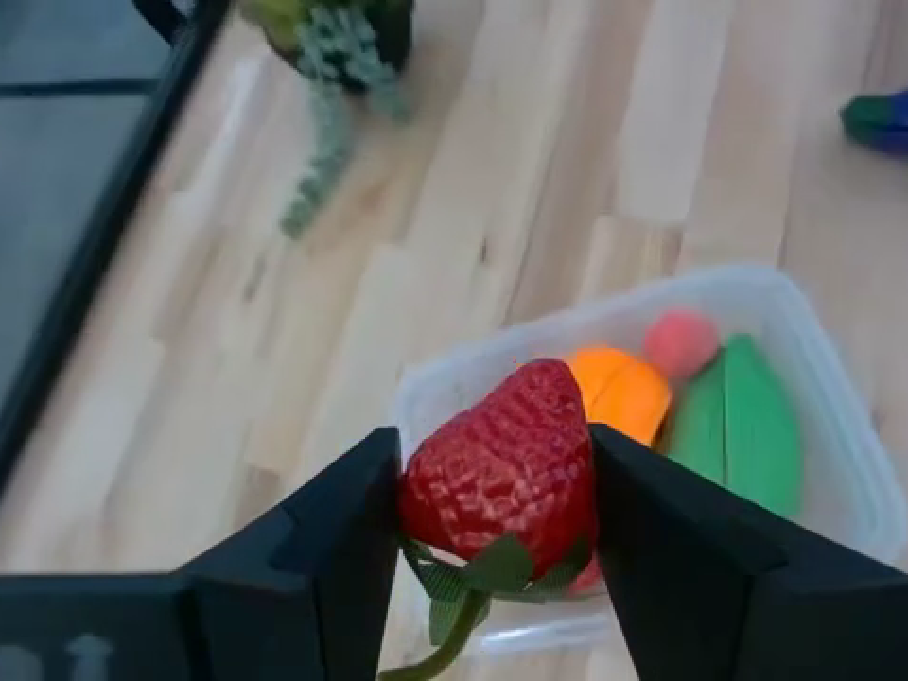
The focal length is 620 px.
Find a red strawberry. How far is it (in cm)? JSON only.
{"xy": [498, 479], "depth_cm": 8.7}
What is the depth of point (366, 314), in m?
0.36
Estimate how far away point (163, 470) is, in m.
0.38
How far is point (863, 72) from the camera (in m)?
0.30
